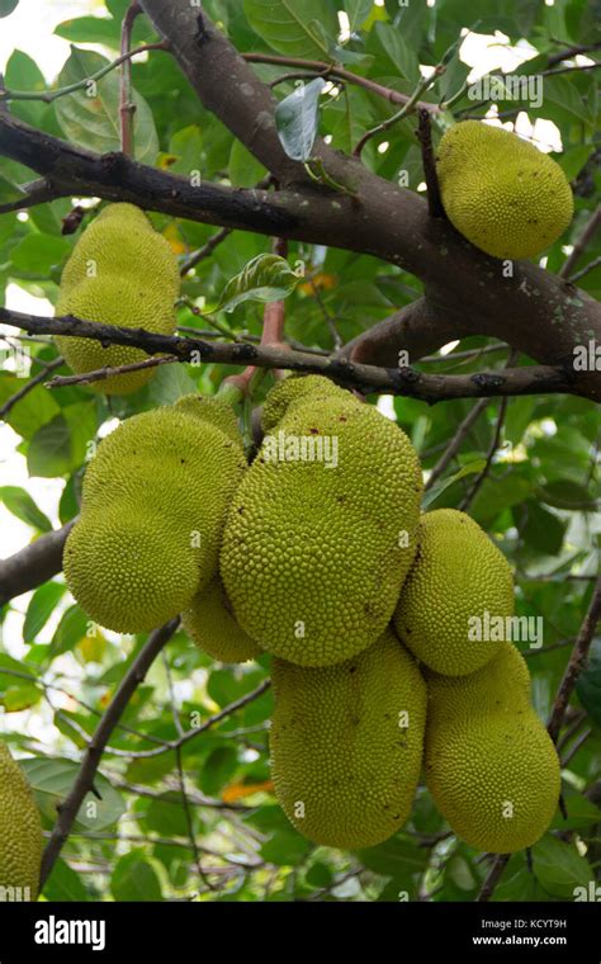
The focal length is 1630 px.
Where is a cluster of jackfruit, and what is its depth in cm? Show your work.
Position in the image: (327, 608)
Edges: (137, 417), (544, 828)
Size in pixels = √((544 − 137)² + (828 − 417)²) = 578 px
Real size ≈ 76.3 cm
Distance = focal length × real size ÷ size in pixels = 1630 × 76.3 ÷ 578 = 215.2 cm
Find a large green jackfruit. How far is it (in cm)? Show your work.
Position in the image: (322, 532)
Edges: (292, 661), (353, 397)
Size in pixels = √((353 − 292)² + (661 − 397)²) = 271 px
Real size ≈ 34.9 cm
Distance = focal length × real size ÷ size in pixels = 1630 × 34.9 ÷ 271 = 209.9 cm
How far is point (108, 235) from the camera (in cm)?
248.4
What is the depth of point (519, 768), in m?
2.155
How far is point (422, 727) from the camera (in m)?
2.207
